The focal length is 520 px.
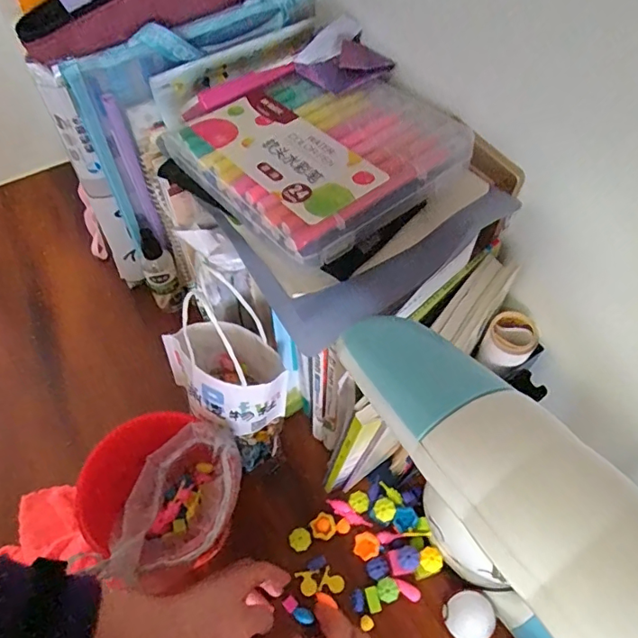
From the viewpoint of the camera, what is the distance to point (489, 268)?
1.390 feet

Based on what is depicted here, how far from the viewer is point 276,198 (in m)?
0.369

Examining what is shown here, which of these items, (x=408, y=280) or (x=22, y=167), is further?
(x=22, y=167)

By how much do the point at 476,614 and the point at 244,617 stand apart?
8.50 inches

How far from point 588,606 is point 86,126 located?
0.520 metres

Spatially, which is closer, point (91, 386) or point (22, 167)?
point (91, 386)

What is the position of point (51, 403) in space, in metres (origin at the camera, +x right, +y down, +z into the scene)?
(-0.351, 0.111, 0.682)

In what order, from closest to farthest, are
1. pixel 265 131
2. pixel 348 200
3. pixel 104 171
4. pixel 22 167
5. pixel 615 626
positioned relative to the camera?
1. pixel 615 626
2. pixel 348 200
3. pixel 265 131
4. pixel 104 171
5. pixel 22 167

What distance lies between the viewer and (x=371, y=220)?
14.59 inches

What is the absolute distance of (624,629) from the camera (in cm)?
16.7

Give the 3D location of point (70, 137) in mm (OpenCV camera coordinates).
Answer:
(-237, -174, 495)

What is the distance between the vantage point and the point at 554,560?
0.184 meters

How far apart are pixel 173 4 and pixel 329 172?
0.226 meters

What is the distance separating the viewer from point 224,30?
47.0cm

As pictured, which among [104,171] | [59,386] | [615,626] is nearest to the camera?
[615,626]

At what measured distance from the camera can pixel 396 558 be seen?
1.730ft

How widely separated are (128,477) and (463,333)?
0.326 meters

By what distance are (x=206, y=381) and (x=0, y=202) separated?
596 mm

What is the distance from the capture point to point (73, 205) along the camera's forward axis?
0.784m

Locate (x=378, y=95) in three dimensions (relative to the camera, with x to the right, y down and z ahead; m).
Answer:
(0.051, -0.192, 0.444)

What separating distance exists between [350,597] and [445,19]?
648 millimetres

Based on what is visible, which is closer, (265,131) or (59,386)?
(265,131)

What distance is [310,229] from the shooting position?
350 millimetres
